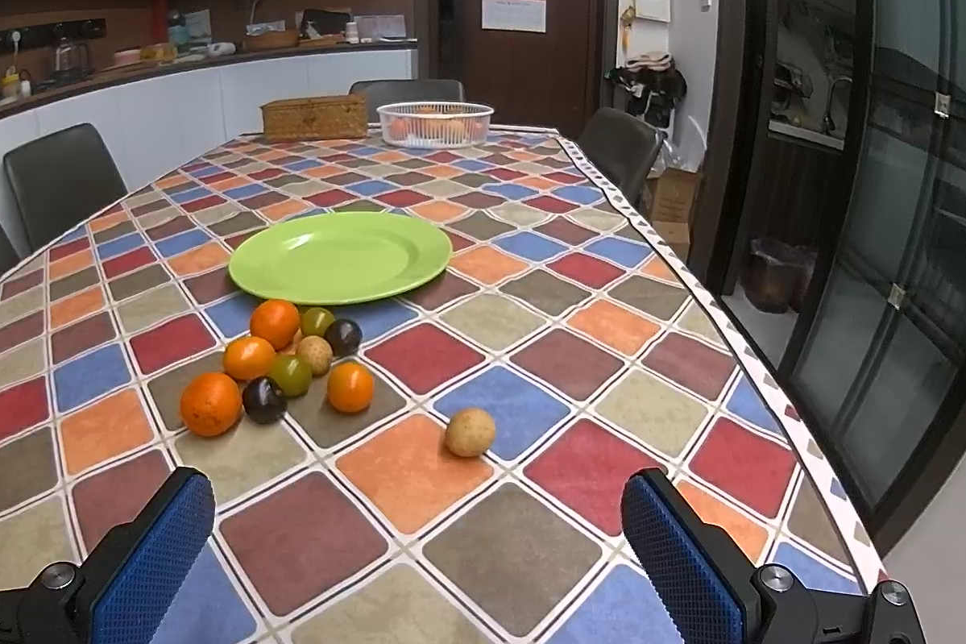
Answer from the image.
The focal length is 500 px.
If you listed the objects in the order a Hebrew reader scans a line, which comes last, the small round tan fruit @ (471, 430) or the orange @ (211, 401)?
the orange
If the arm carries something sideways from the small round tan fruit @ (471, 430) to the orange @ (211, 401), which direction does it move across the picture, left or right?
left
